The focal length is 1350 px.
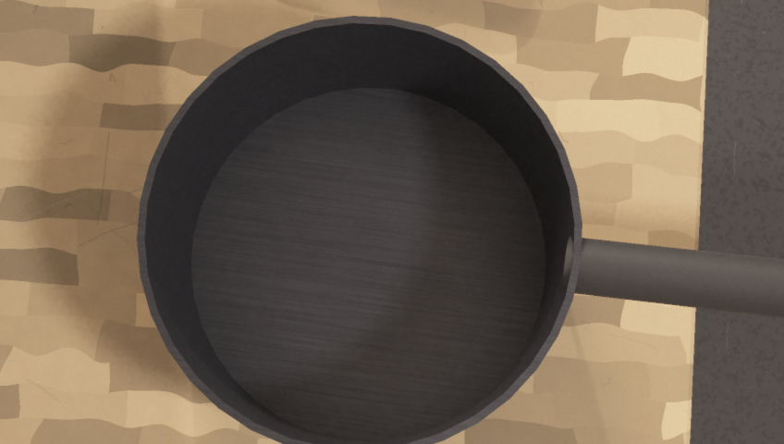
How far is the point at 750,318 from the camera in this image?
121.3cm

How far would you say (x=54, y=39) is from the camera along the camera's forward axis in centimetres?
62.8

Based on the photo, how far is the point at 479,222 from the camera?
60.7 centimetres

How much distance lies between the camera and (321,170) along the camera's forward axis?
0.612 m

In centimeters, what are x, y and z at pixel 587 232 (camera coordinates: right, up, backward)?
(8.8, -0.5, -60.9)

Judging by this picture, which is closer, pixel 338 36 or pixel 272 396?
pixel 338 36

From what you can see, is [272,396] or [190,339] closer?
[190,339]

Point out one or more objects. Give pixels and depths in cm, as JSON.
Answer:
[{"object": "pot", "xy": [383, 238], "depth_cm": 60.6}]

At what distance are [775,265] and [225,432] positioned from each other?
0.819 ft

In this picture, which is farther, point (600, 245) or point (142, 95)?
point (142, 95)

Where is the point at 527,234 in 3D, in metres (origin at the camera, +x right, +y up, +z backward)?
(0.061, -0.006, -0.605)

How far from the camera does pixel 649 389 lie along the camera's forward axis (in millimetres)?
598

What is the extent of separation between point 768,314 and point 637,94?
0.494 ft

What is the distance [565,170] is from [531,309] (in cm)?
10.2

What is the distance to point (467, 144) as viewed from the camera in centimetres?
61.2

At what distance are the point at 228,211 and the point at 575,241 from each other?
6.83 inches

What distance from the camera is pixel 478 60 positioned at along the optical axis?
0.527m

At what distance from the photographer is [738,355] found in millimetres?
1208
